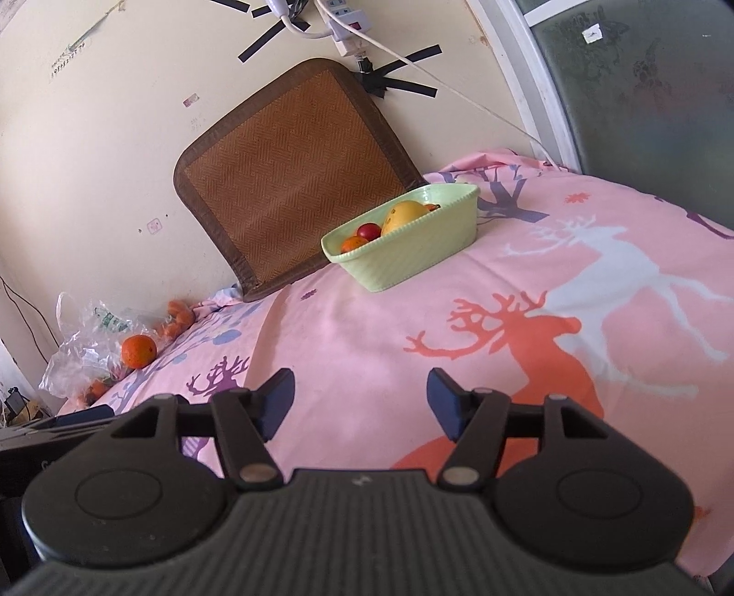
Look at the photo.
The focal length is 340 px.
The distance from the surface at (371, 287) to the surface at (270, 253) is 34 centimetres.
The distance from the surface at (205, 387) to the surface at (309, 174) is 40 centimetres.
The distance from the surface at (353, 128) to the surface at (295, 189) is 15 centimetres.
